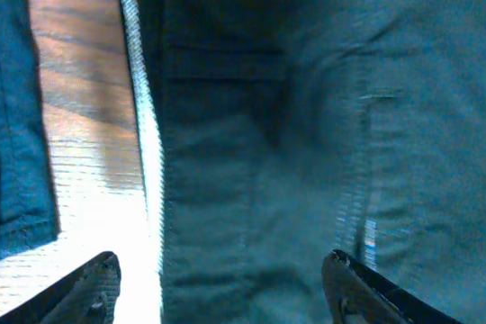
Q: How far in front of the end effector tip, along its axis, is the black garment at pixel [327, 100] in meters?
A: 0.087
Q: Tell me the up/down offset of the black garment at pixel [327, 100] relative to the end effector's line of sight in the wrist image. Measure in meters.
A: up by 0.033
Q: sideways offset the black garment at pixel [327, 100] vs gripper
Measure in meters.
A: right by 0.057
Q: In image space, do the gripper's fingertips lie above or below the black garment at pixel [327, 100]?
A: below
